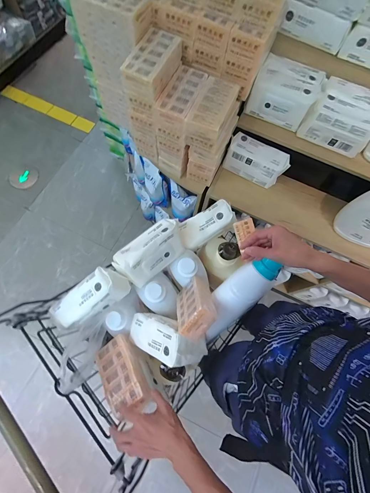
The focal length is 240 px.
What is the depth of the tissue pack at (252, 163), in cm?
80.9
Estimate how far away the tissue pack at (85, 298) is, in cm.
63.1
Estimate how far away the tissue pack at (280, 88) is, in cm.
73.6
